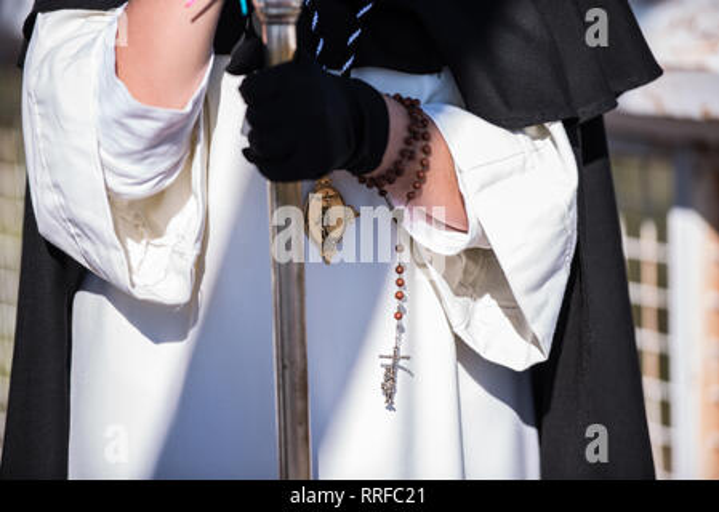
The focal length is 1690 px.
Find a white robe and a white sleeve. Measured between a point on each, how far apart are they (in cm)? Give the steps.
White robe: pixel (216, 284), depth ≈ 158.0 cm
White sleeve: pixel (103, 159), depth ≈ 146.8 cm
Offset across the image ≈ 14.2 cm
Depth offset = 158.0 − 146.8 = 11.2 cm
Total distance = √(offset across the image² + depth offset²) = √(14.2² + 11.2²) = 18.1 cm
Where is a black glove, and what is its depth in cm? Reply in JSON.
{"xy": [313, 122], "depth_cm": 132.9}
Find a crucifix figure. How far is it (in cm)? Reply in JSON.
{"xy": [391, 375], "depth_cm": 155.3}
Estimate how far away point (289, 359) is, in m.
1.317
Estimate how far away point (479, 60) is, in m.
1.528
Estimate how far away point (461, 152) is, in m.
1.484
